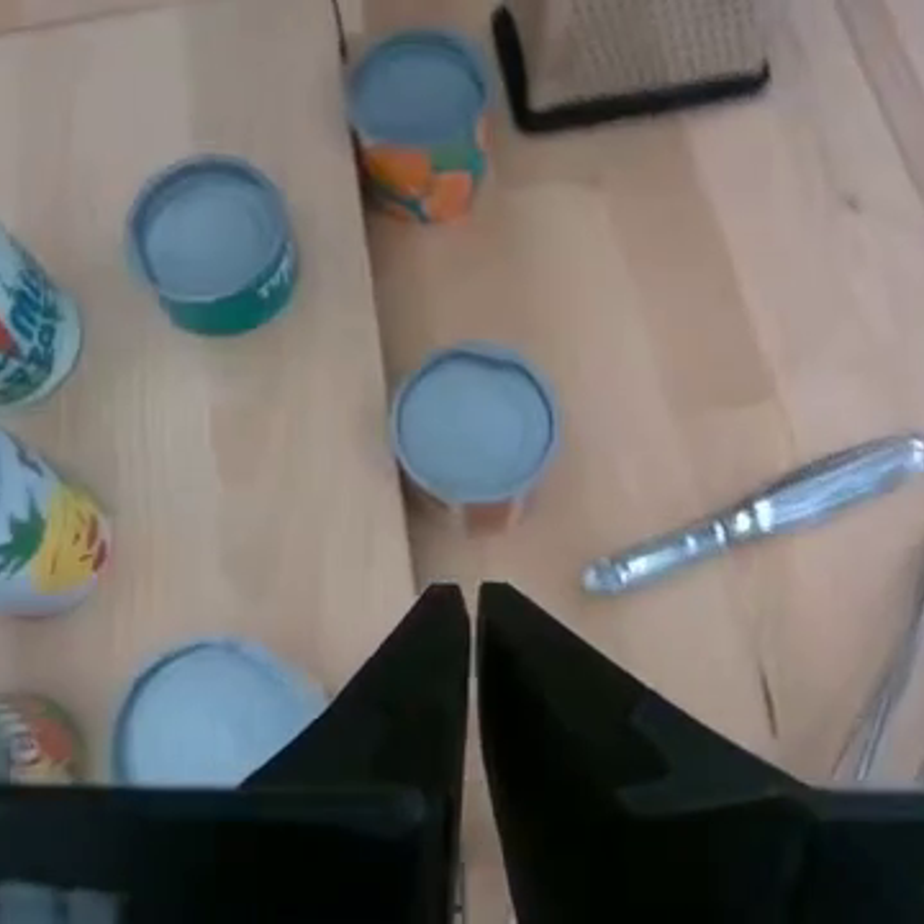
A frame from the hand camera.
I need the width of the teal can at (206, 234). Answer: Looks like 6.1 cm.
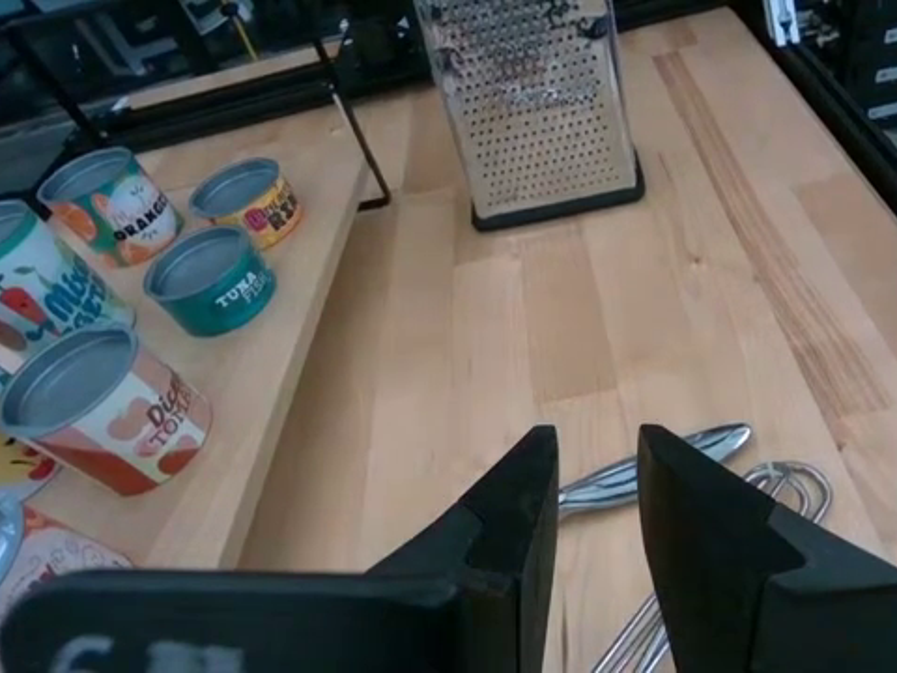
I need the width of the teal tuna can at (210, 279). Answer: Looks like 6.1 cm.
